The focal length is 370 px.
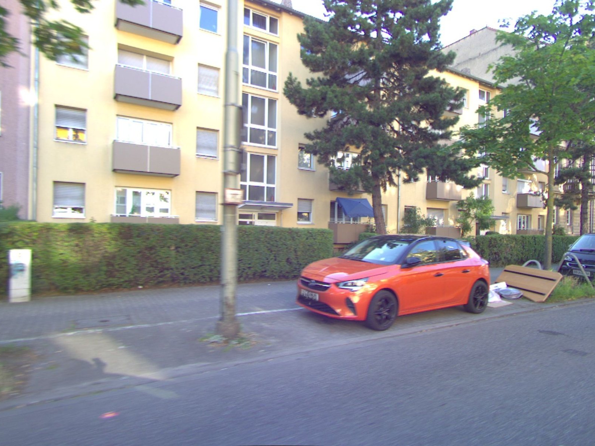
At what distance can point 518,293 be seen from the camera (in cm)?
891

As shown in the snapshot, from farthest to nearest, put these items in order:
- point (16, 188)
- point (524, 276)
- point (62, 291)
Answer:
point (16, 188)
point (524, 276)
point (62, 291)

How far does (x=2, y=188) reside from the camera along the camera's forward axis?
12444 mm

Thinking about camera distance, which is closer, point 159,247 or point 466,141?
point 159,247

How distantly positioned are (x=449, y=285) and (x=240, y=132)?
4.55 m

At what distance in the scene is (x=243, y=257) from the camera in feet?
30.4

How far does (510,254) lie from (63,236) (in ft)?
55.1

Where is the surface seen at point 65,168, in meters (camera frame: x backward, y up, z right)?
(-13.39, 1.95, -8.74)

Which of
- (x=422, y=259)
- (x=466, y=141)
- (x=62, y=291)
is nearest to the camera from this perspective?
(x=422, y=259)

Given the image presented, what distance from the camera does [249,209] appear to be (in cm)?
1792

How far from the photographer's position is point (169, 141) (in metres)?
15.6

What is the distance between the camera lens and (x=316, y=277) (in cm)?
591

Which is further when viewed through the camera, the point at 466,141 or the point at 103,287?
the point at 466,141

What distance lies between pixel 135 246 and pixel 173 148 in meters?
7.78

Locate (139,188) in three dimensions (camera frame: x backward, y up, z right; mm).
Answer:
(-14955, 1359, -6584)

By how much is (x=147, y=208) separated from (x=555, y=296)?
1448 cm

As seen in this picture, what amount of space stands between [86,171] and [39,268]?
7.70 m

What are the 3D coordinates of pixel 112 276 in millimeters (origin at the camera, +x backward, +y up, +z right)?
(-7789, -1126, -4035)

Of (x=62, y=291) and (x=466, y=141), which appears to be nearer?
(x=62, y=291)

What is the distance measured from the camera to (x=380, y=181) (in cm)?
1477

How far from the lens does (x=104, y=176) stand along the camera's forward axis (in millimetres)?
14127

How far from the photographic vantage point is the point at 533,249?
17264mm

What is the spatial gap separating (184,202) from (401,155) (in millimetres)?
9258
